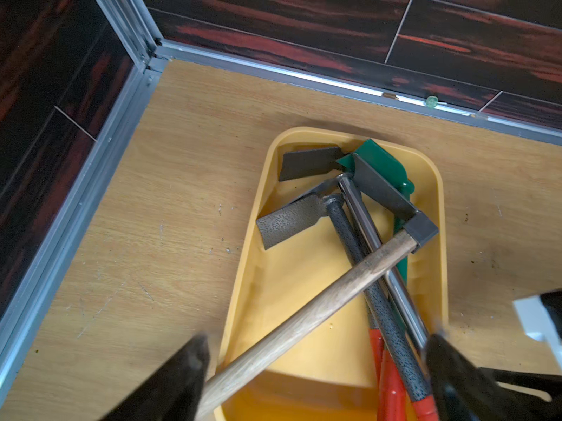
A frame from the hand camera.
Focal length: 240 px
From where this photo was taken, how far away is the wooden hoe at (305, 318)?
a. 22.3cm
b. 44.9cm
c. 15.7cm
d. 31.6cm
a
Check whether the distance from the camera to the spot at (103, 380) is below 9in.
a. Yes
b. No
b
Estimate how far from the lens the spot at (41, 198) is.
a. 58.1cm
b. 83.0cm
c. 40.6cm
c
